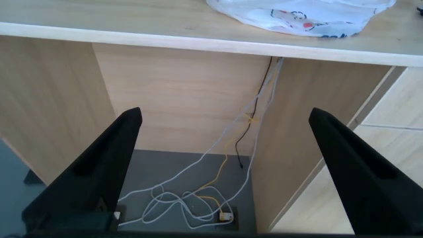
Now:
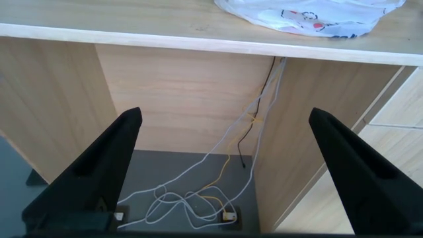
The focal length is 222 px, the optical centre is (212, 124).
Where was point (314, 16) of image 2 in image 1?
[303, 15]
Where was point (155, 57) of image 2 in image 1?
[152, 56]
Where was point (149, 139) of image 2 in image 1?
[148, 139]
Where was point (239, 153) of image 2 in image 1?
[237, 153]
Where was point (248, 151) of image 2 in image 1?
[245, 152]
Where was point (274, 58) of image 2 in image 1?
[270, 58]
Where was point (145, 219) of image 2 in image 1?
[142, 219]
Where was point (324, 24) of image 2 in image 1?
[313, 23]
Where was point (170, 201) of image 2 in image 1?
[167, 201]
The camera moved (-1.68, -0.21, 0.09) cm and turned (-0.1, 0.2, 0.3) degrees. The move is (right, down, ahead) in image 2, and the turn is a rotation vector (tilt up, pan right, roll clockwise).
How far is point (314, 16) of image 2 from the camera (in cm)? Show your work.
Match in image 1: (303, 15)
Lens distortion: small
Without the rotation = (303, 15) rotated by (0.1, -0.2, -0.3) degrees = (302, 14)
Parallax in x = 302 - 314 = -12 px
Pixels from centre = 302 - 212 = 90 px
Depth = (focal length * move right - pixels from centre * move ahead) / parallax = (222 * (-1.68) - 90 * 0.09) / (-12) = (-372.96 - 8.1) / (-12) = -381.06 / (-12) = 31.8 cm
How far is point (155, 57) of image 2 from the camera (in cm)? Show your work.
Match in image 1: (152, 56)
Lens distortion: small
Without the rotation = (152, 56) rotated by (0.1, -0.2, -0.3) degrees = (151, 56)
Parallax in x = 151 - 155 = -4 px, too small to triangulate
Depth ~ 88.2 cm
